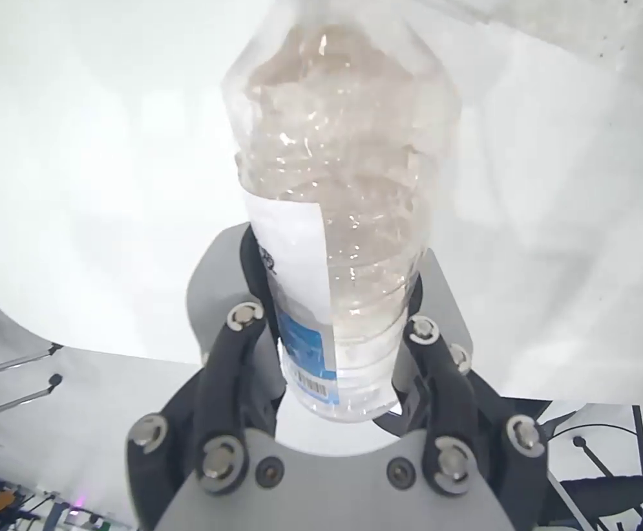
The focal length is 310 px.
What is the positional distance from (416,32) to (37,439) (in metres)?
3.266

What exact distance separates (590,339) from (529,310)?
0.179 feet

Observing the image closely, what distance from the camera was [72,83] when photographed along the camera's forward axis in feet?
0.392

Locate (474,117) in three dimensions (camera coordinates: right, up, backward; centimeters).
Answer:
(5.7, 5.6, -11.0)

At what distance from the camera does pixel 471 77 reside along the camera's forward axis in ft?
0.334

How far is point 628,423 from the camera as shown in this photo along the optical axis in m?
1.414

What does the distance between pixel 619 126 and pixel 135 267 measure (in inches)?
9.58

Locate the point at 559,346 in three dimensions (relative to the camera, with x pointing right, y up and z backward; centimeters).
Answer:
(15.4, -5.3, -18.9)

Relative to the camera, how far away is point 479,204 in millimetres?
133

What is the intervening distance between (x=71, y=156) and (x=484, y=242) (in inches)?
7.84

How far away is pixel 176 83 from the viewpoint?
116 millimetres

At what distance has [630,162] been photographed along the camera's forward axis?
0.111m

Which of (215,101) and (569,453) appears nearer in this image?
(215,101)

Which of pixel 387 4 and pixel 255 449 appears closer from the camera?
pixel 255 449

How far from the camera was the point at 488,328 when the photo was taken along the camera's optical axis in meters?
0.186

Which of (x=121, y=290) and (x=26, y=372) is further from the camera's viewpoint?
(x=26, y=372)

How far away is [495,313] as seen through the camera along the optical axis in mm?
176
